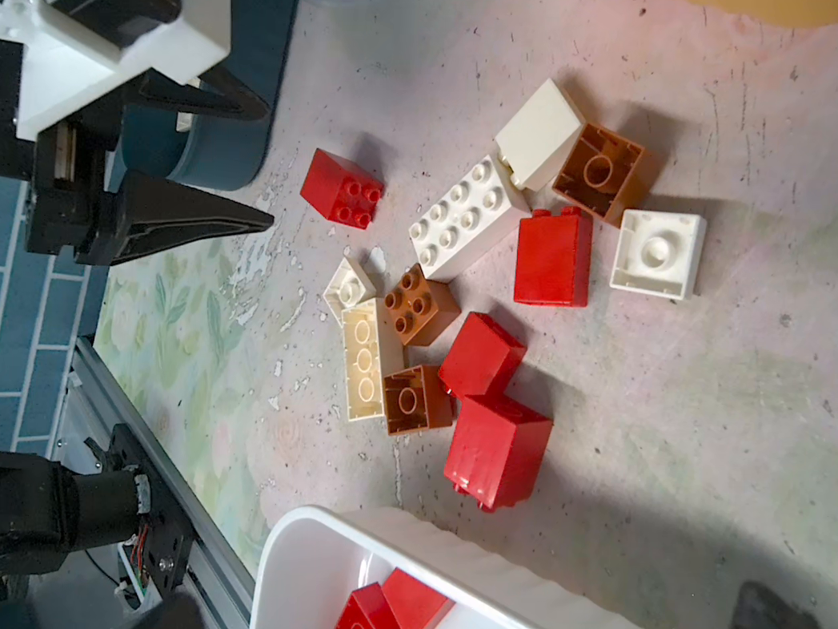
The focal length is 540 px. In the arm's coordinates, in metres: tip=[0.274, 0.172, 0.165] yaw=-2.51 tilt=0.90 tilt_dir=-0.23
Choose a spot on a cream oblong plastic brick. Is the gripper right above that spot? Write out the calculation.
Cream oblong plastic brick: at (479, 212)
Going straight down, the gripper lands at: (704, 496)
Offset right in the image ~ -0.096 m
Offset up in the image ~ 0.124 m
Image right, in the arm's axes = (cos(yaw), sin(yaw)) = (cos(-2.51), sin(-2.51)) = (-0.807, -0.590)
Image up, in the arm's axes = (-sin(yaw), cos(yaw)) = (0.590, -0.807)
Move = offset right * image right + offset up * image up = -0.096 * (-0.807, -0.590) + 0.124 * (0.590, -0.807) = (0.151, -0.043) m
New position = tip + move = (0.274, 0.172) + (0.151, -0.043) = (0.425, 0.129) m
Length of the move = sqrt(0.151**2 + (-0.043)**2) = 0.157 m
Lined up (within 0.02 m)? 0.157 >= 0.02, so no
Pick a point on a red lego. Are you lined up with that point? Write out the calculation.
Red lego: at (340, 189)
Going straight down, the gripper lands at: (704, 496)
Offset right in the image ~ -0.190 m
Offset up in the image ~ 0.152 m
Image right, in the arm's axes = (cos(yaw), sin(yaw)) = (cos(-2.51), sin(-2.51)) = (-0.807, -0.590)
Image up, in the arm's axes = (-sin(yaw), cos(yaw)) = (0.590, -0.807)
Move = offset right * image right + offset up * image up = -0.190 * (-0.807, -0.590) + 0.152 * (0.590, -0.807) = (0.243, -0.011) m
New position = tip + move = (0.274, 0.172) + (0.243, -0.011) = (0.517, 0.161) m
Length of the move = sqrt(0.243**2 + (-0.011)**2) = 0.243 m
Lined up (within 0.02 m)? 0.243 >= 0.02, so no
